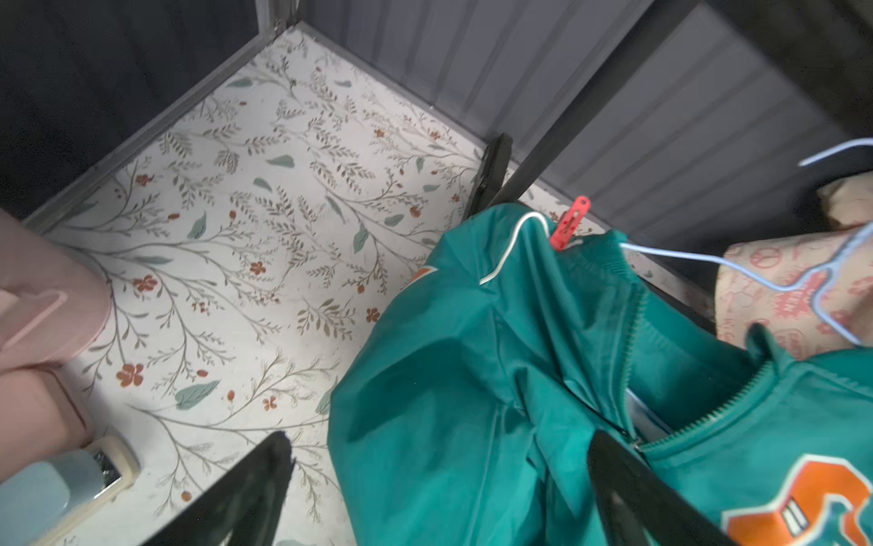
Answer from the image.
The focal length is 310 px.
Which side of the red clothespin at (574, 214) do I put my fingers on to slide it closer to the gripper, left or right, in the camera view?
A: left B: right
B

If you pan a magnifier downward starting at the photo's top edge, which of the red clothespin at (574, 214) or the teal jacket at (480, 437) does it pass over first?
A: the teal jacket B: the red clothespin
B

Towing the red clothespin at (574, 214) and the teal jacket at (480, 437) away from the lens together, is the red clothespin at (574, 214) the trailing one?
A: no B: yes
A

